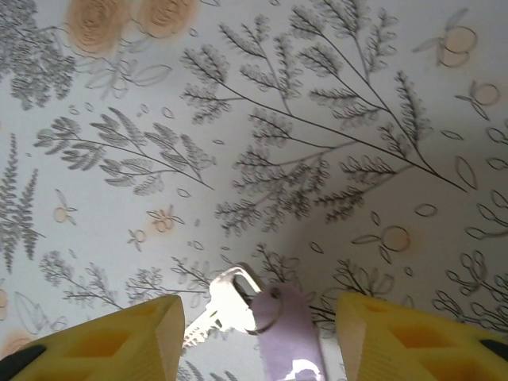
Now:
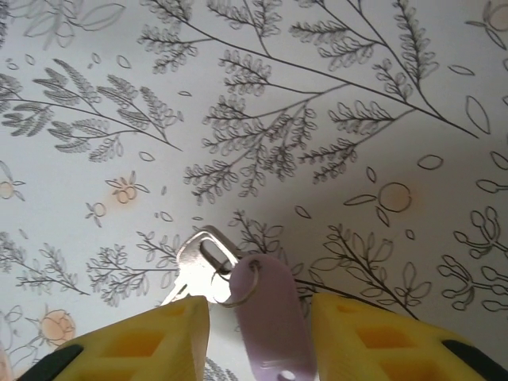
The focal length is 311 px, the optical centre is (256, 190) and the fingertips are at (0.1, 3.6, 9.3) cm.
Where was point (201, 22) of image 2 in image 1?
[234, 84]
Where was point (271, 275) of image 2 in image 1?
[288, 301]
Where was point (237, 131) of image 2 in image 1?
[262, 176]
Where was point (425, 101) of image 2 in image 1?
[421, 159]
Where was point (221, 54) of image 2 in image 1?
[251, 111]
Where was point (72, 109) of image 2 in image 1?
[122, 149]
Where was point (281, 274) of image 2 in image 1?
[297, 300]
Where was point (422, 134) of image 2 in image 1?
[419, 186]
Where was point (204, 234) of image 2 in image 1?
[237, 270]
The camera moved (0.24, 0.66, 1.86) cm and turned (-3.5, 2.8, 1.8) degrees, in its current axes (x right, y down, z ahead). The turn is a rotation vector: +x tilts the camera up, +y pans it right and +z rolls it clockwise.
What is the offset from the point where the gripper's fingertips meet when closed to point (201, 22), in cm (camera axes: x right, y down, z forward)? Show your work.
Same point in image 1: (234, 84)
Lens distortion: small
With the camera's turn undone = (234, 84) rotated by (3.5, -2.8, -1.8) degrees = (214, 63)
Shift in y = 63 - 22 = 41 px
Pixels from centre = 63 - 190 = -127 px
Depth = (focal length * move down - pixels from centre * move ahead) / shift = (311 * 0.66 - (-127) * 1.86) / 41 = (205.26 - (-236.22)) / 41 = 441.48 / 41 = 10.8 cm
Right of the camera = (x - centre x) * depth / focal length = (201 - 256) * 10.8 / 311 = -1.9 cm
Down from the camera = (y - centre y) * depth / focal length = (22 - 190) * 10.8 / 311 = -5.8 cm
From the fingertips = (right, down, depth) - fingertips = (-1.9, -5.8, 10.8) - (0.1, 3.6, 9.3) = (-2.0, -9.4, 1.5) cm
Between the fingers? no
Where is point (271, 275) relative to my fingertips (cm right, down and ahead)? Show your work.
Same point in image 1: (288, 301)
Lens distortion: small
With the camera's turn undone = (288, 301) rotated by (3.5, -2.8, -1.8) degrees = (275, 279)
Shift in x = 275 - 271 = 4 px, too small to triangulate
Estimated depth: about 10.0 cm
Right of the camera = (x - centre x) * depth / focal length = (271 - 256) * 10.0 / 311 = 0.5 cm
Down from the camera = (y - centre y) * depth / focal length = (275 - 190) * 10.0 / 311 = 2.7 cm
From the fingertips = (right, down, depth) - fingertips = (0.5, 2.7, 10.0) - (0.1, 3.6, 9.3) = (0.4, -0.9, 0.7) cm
Between the fingers? maybe
